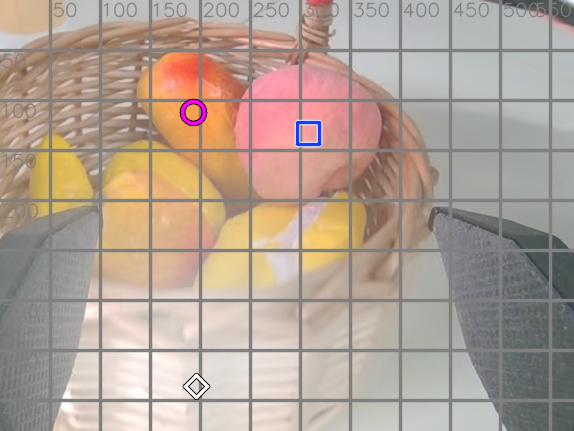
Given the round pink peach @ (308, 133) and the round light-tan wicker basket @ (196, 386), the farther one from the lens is the round pink peach.
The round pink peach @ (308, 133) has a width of 0.064 m.
